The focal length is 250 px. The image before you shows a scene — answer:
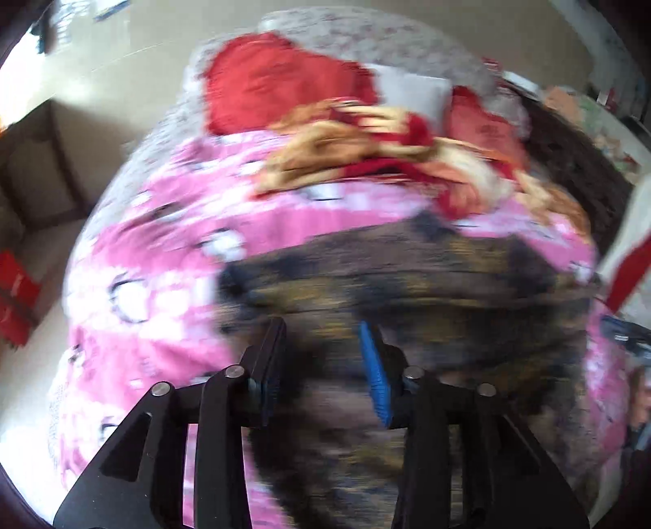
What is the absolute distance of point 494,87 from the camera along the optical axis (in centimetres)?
62.8

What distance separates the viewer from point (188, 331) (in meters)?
0.176

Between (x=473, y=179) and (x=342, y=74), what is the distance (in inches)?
16.76

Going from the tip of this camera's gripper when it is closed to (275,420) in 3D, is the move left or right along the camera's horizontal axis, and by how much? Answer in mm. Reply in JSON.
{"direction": "left", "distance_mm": 31}

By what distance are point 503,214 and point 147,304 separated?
46.2cm

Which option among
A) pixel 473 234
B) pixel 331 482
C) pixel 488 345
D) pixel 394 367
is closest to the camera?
pixel 394 367

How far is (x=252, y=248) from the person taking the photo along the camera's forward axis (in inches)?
8.29

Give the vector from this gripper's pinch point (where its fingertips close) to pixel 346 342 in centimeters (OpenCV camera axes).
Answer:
(1.7, 2.0, 4.3)

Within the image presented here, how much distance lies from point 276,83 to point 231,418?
62.1cm

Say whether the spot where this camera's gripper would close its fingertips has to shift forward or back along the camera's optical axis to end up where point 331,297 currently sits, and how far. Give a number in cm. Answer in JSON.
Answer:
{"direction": "forward", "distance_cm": 4.9}

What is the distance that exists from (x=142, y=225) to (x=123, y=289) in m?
0.077

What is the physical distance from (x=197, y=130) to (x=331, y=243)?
0.546 metres

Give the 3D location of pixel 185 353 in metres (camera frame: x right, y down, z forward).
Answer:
(-0.109, 0.069, 0.170)

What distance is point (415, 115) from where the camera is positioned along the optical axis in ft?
0.884

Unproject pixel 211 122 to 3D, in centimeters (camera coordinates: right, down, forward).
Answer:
(-27.7, -35.8, 50.6)

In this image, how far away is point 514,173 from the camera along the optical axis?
0.360m

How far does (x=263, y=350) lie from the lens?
0.092 meters

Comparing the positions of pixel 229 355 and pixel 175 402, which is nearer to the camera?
pixel 175 402

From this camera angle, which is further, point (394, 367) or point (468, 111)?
point (468, 111)

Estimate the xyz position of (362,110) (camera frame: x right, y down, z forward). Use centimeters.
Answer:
(5.7, -22.2, 30.5)

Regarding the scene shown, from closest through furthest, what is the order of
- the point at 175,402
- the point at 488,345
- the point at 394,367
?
1. the point at 175,402
2. the point at 394,367
3. the point at 488,345

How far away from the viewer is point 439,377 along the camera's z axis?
17.1 cm

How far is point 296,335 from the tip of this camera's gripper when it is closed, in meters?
0.046

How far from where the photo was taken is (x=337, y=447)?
14.7cm

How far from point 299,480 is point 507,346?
21.9 cm

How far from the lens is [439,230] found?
0.226m

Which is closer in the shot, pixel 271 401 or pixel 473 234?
pixel 271 401
